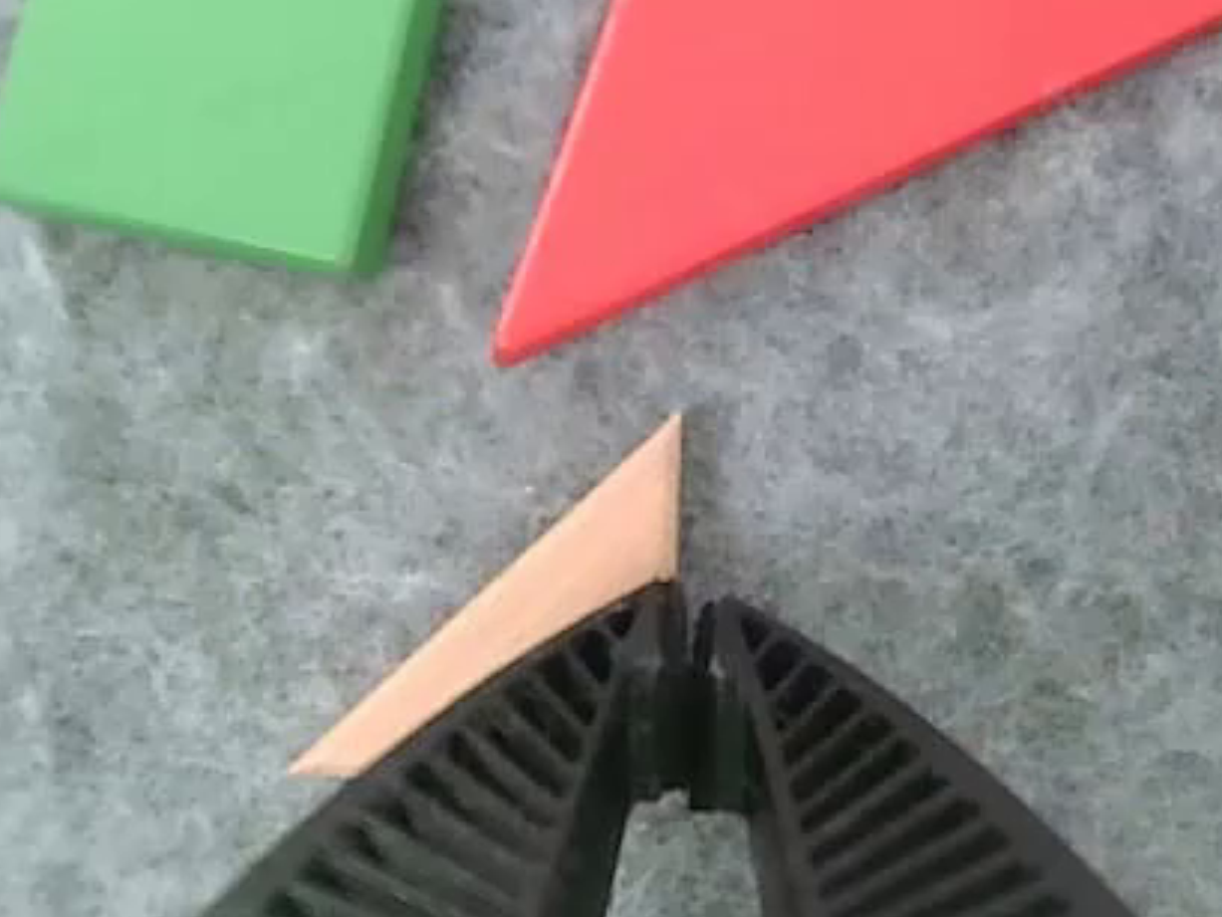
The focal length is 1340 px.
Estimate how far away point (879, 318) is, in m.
0.140
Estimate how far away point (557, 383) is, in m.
0.135
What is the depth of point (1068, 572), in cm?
14.0
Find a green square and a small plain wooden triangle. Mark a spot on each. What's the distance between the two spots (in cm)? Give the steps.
Green square: pixel (222, 43), depth ≈ 12.3 cm
Small plain wooden triangle: pixel (608, 548), depth ≈ 12.8 cm
Gap in the image plane ≈ 5.8 cm
Depth gap = 12.8 - 12.3 = 0.5 cm
Straight-line distance = sqrt(gap in the image plane^2 + depth gap^2) = sqrt(5.8^2 + 0.5^2) = 5.8 cm
